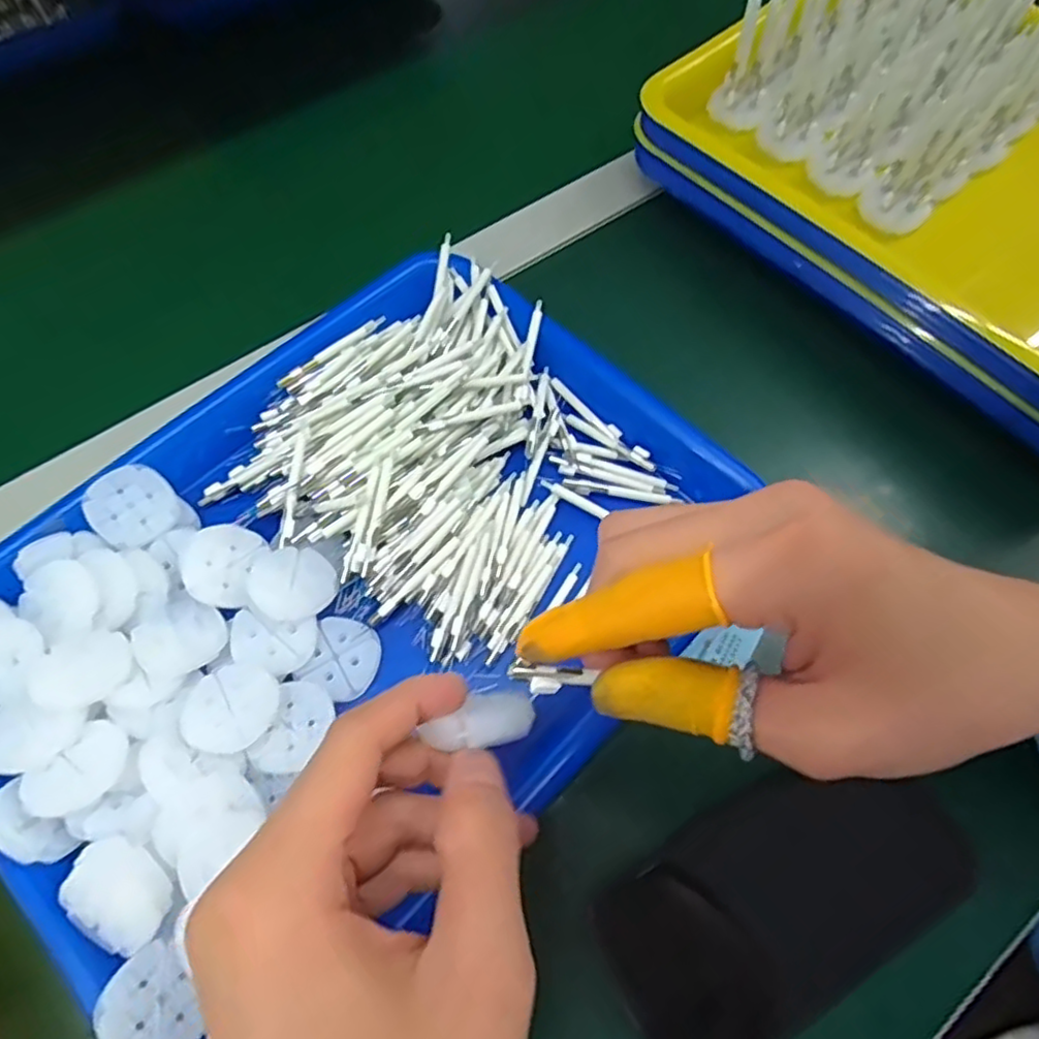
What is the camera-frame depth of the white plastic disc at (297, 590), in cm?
29.4
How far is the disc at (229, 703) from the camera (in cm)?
26.8
